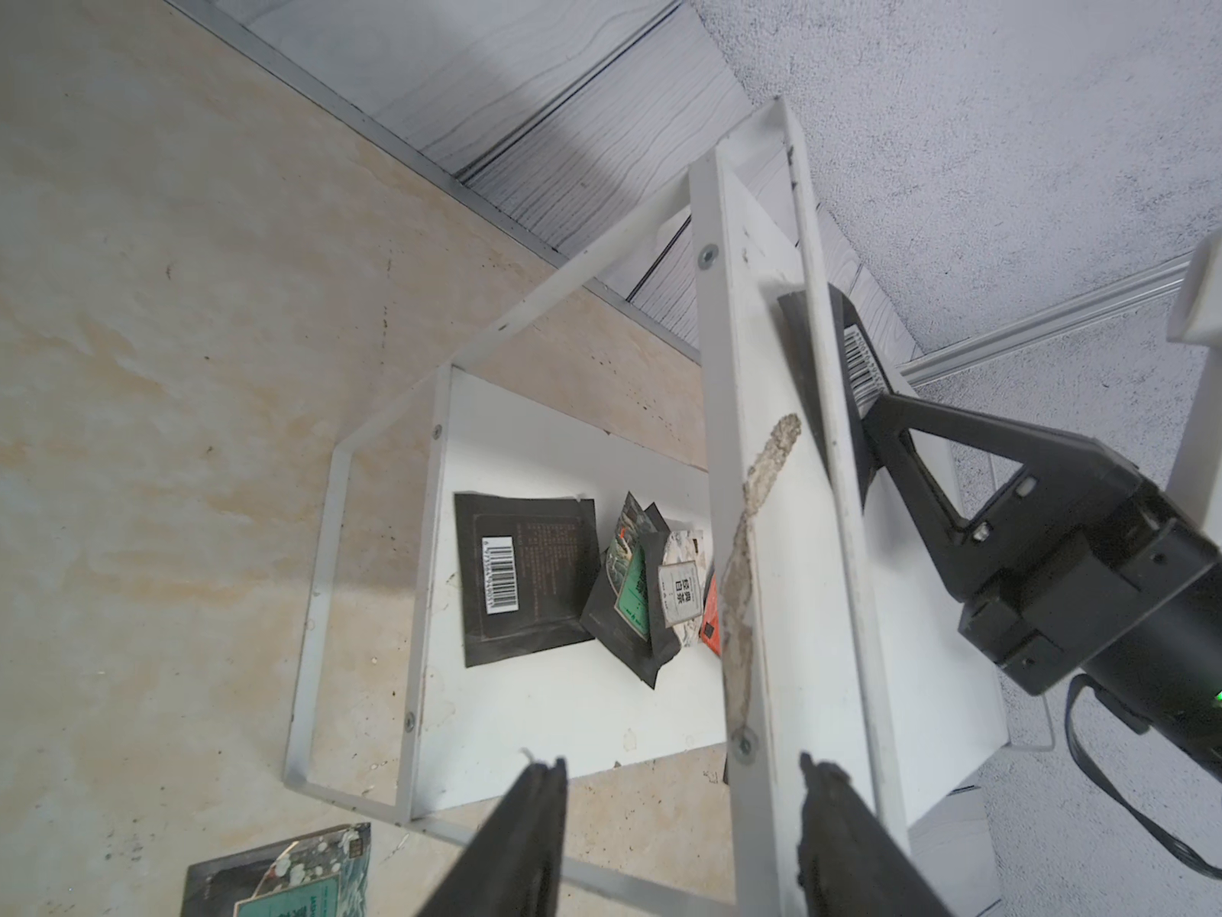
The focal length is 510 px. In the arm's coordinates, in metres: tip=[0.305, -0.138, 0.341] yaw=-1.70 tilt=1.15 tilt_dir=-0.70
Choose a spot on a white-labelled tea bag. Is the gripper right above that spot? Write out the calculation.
White-labelled tea bag: at (680, 587)
Going straight down, the gripper lands at: (217, 743)
Error right in the picture ≈ 0.191 m
Error up in the picture ≈ 0.089 m
Picture right, in the arm's axes = (cos(yaw), sin(yaw)) = (cos(-1.70), sin(-1.70)) = (-0.129, -0.992)
Picture up, in the arm's axes = (-sin(yaw), cos(yaw)) = (0.992, -0.129)
Move = error right · picture right + error up · picture up = 0.191 · (-0.129, -0.992) + 0.089 · (0.992, -0.129) = (0.064, -0.201) m
New position = tip + move = (0.305, -0.138) + (0.064, -0.201) = (0.369, -0.339) m
Distance to move = √(0.064² + (-0.201)²) = 0.211 m
Lined up (within 0.02 m)? 0.211 ≥ 0.02, so no
